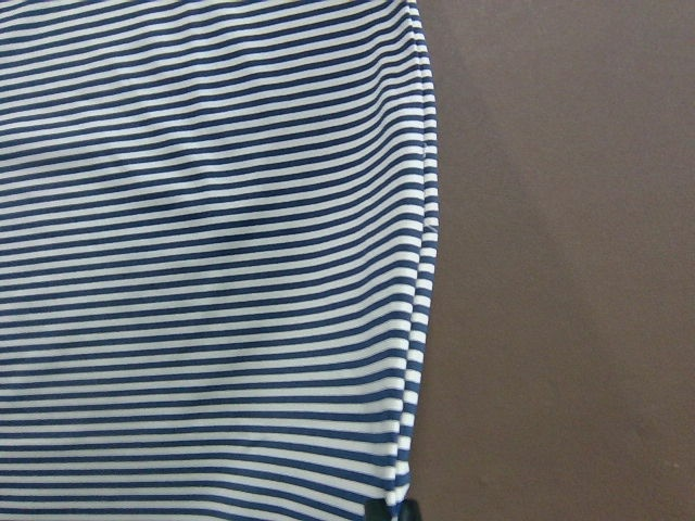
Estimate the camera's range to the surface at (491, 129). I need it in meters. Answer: approximately 0.219 m
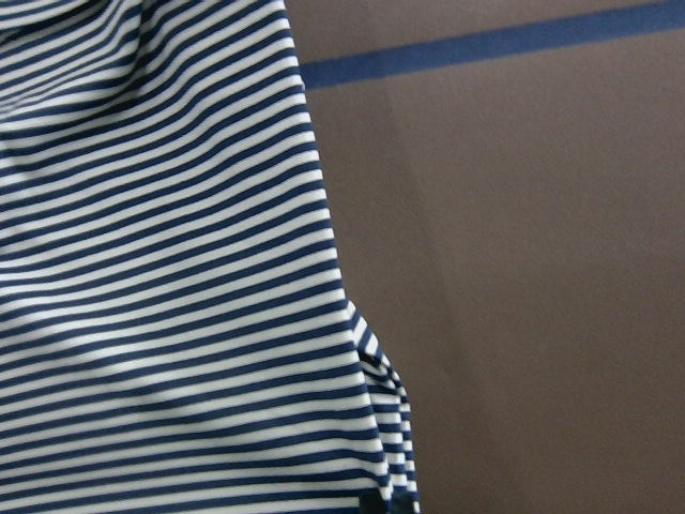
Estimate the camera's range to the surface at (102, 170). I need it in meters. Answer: approximately 0.186 m
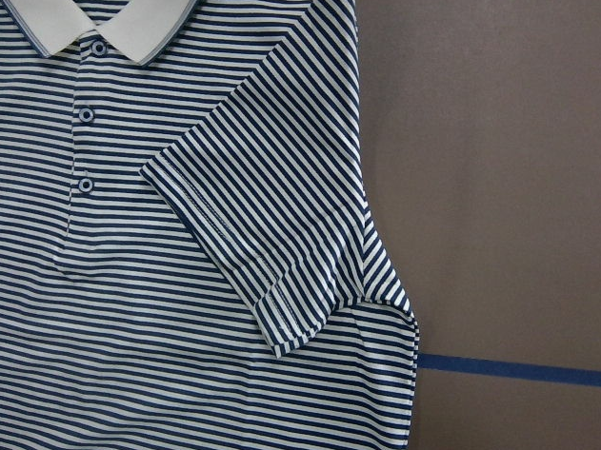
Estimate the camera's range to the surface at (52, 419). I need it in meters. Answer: approximately 0.318 m
